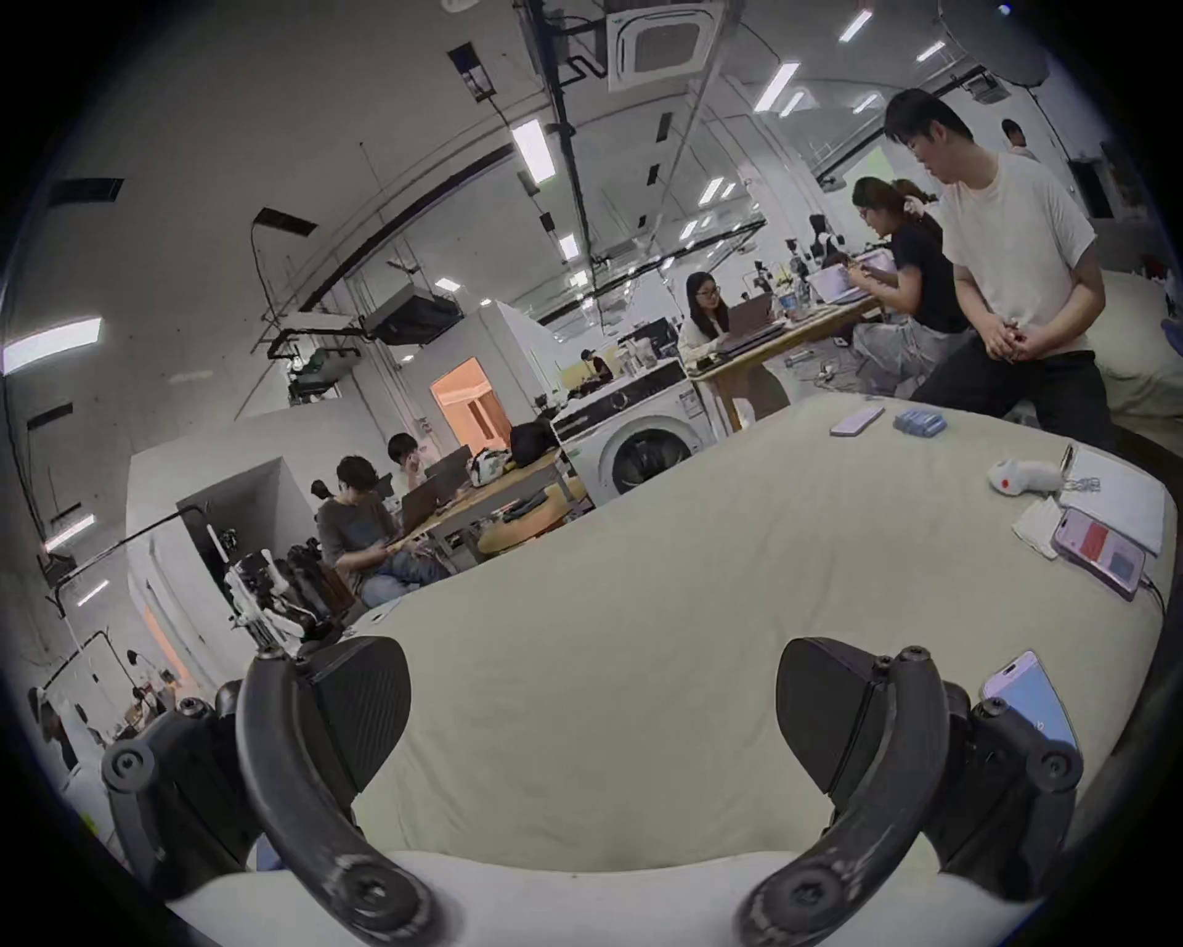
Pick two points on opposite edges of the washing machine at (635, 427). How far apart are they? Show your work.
True span ≈ 58.4 cm
Opposite edges: (571, 462), (697, 394)
Apparent span = √((697 − 571)² + (462 − 394)²) = 143 px
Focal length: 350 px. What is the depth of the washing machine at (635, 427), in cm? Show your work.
Depth = focal length × true span / apparent span = 350 × 58.4 / 143 = 142.9 cm
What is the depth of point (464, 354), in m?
5.93
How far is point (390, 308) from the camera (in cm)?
430.7
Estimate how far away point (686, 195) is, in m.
6.17
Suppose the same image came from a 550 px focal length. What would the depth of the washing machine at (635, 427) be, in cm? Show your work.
Depth = focal length × true span / apparent span = 550 × 58.4 / 143 = 224.6 cm
